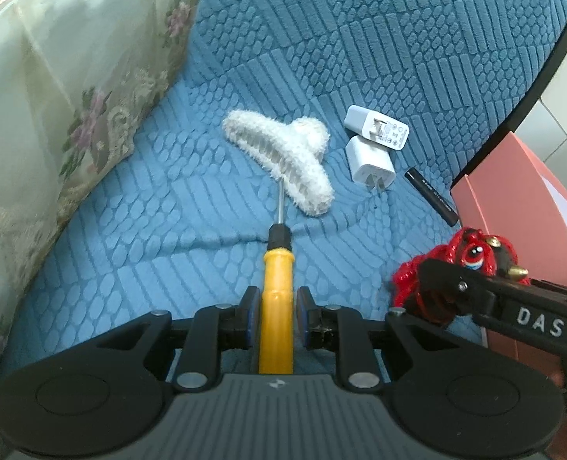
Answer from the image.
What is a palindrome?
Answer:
It is a word or phrase that reads the same forwards and backwards, such as "level".
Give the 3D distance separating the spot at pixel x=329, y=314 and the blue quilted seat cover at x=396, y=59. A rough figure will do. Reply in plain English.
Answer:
approx 10 in
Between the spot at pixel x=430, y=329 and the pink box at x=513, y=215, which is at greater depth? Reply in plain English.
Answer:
The pink box at x=513, y=215 is farther.
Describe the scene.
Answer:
A black gripper reaches over a blue quilted cover, with a yellow and black tool between its jaws. Further back are a fuzzy white object, small white plastic items and a short black cylinder. A red object and a pink box-like item are on the right, and a floral fabric is on the left.
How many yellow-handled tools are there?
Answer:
Just one.
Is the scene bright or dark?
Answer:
Bright, with soft, even light.
